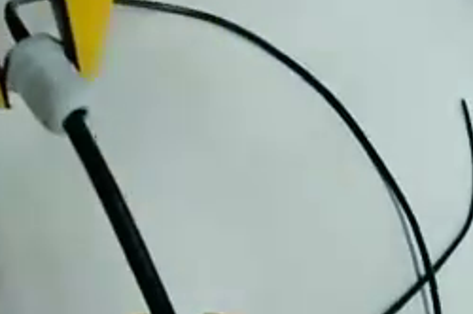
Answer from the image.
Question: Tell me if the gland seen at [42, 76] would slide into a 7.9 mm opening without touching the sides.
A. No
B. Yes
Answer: A. No

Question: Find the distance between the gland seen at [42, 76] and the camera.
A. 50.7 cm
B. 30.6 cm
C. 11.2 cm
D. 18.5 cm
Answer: C. 11.2 cm

